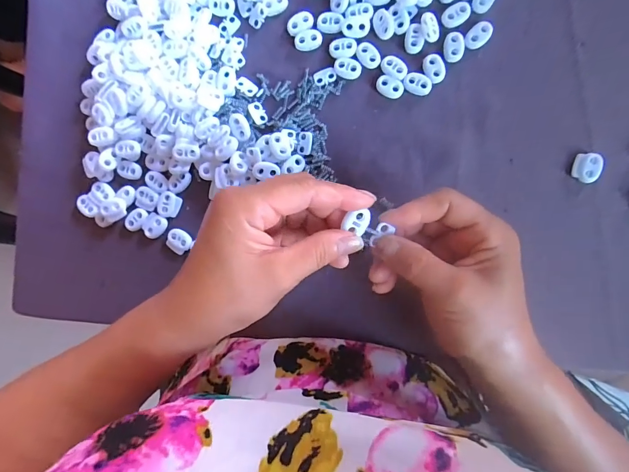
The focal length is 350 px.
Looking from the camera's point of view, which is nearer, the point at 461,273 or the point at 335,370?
the point at 461,273

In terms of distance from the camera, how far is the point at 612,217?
0.892ft

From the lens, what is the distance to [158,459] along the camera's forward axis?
146 mm

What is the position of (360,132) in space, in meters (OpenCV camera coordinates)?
(0.038, -0.086, 0.294)

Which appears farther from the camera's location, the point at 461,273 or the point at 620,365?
the point at 620,365

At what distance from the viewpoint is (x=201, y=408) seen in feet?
0.557

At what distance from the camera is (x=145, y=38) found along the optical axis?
0.987 ft

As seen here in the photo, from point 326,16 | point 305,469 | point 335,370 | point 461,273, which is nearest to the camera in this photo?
point 305,469

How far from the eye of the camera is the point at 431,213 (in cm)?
22.1

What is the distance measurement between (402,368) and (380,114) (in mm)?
202

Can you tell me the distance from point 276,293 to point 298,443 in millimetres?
76

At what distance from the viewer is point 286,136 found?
288 millimetres

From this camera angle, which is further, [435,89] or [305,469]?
[435,89]

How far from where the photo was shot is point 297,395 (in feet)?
0.797

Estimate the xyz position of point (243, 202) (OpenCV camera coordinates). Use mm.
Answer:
(-38, -18, 188)

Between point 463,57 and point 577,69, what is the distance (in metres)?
0.092

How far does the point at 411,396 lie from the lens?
0.848ft

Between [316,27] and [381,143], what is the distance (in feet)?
0.365

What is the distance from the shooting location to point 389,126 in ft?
0.955

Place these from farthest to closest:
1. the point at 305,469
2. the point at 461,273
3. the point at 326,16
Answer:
the point at 326,16, the point at 461,273, the point at 305,469

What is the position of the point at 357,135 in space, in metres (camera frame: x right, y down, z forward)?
(0.035, -0.084, 0.294)

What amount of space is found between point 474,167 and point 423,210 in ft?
0.315

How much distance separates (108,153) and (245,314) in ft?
0.677
